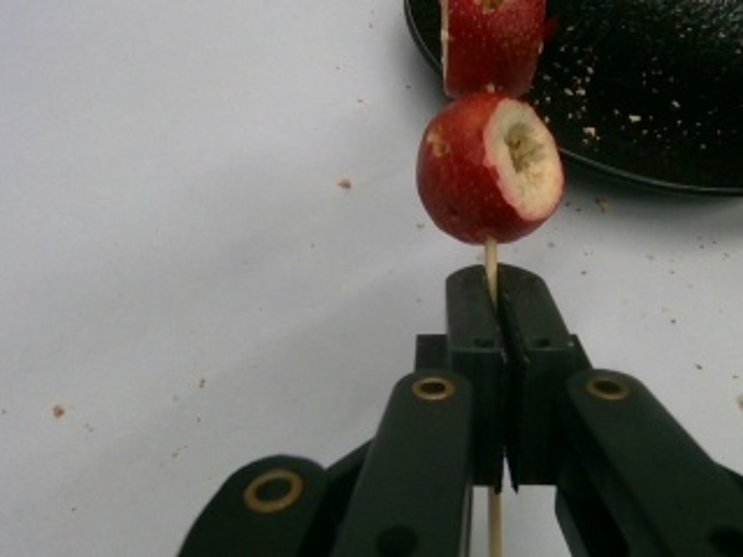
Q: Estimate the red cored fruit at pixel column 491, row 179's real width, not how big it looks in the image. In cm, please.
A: 2.5 cm
